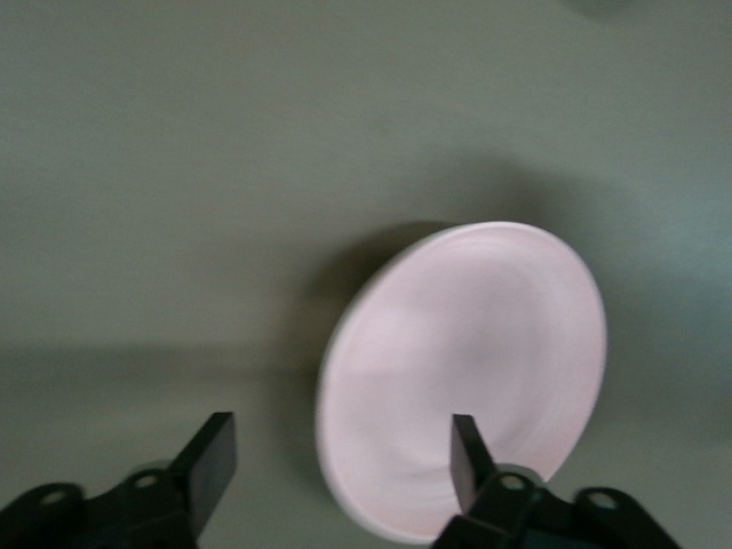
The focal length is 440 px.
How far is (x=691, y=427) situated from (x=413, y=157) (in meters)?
0.343

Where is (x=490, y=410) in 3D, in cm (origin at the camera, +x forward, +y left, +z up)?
(27.2, -7.4, -8.0)

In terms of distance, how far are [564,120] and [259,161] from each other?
0.190 m

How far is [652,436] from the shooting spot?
0.359 m

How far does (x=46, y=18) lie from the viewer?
0.179 m

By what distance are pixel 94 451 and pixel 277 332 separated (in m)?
0.105

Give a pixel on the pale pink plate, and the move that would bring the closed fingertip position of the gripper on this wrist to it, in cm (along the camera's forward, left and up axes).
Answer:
(469, 376), offset (9.8, -6.9, 0.5)

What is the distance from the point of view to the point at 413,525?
252 millimetres

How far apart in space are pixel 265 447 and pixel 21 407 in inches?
4.60

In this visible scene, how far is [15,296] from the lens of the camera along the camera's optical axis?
0.633 feet

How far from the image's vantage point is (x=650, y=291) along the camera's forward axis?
328 millimetres

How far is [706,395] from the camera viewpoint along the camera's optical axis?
37.5 centimetres

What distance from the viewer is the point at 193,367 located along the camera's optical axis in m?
0.225

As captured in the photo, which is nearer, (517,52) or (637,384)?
(517,52)

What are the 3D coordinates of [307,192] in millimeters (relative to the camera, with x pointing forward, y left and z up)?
(229, 32, 45)

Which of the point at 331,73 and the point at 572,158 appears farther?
the point at 572,158

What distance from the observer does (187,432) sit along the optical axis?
0.230 m

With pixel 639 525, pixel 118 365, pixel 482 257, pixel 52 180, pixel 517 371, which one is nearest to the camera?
pixel 639 525
